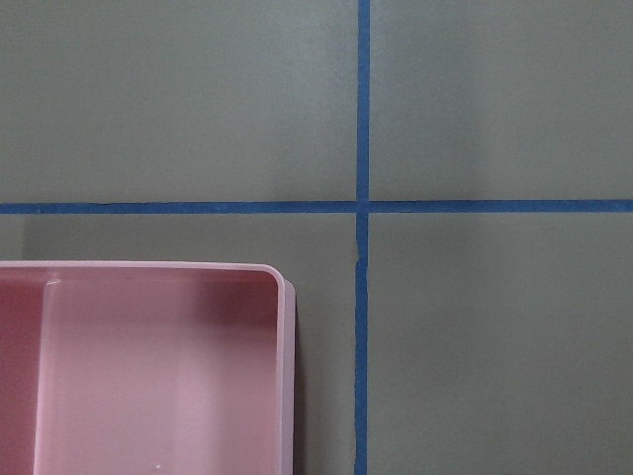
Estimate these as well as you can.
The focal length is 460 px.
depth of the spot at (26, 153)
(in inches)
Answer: The depth is 16.6 inches.
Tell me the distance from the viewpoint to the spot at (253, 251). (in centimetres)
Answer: Roughly 39.1 centimetres.
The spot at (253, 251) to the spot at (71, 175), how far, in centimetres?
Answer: About 18.3 centimetres apart.
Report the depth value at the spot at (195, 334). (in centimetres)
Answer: About 38.8 centimetres.
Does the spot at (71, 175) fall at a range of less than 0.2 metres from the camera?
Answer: no
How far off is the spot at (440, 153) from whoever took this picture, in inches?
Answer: Maybe 15.0 inches.
